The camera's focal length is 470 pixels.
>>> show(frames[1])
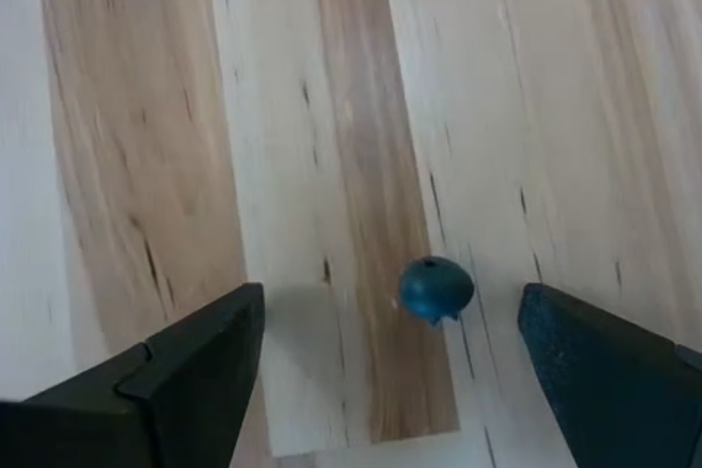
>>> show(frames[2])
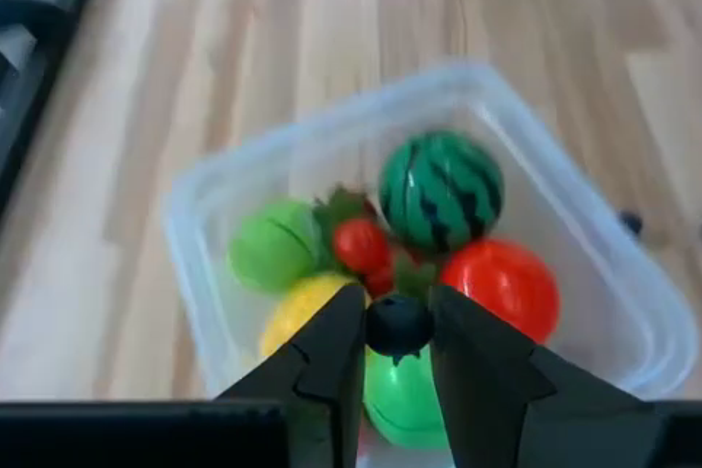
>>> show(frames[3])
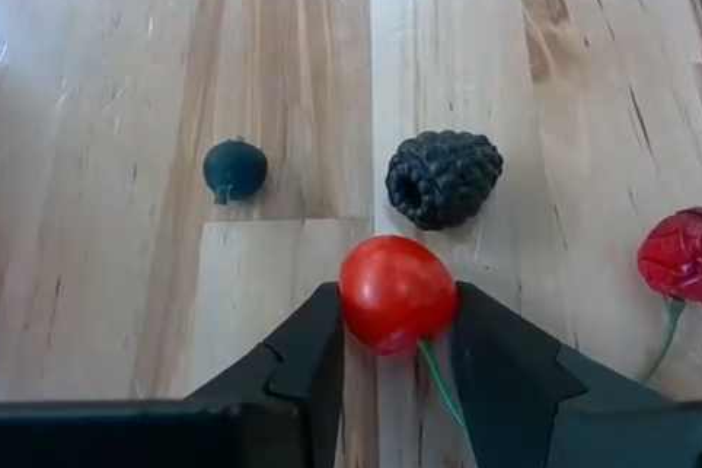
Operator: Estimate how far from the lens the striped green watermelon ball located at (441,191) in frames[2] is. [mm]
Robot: About 212 millimeters.
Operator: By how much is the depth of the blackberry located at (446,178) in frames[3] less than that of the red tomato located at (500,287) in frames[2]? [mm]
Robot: 101 millimeters.
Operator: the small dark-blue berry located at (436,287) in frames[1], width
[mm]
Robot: About 16 millimeters.
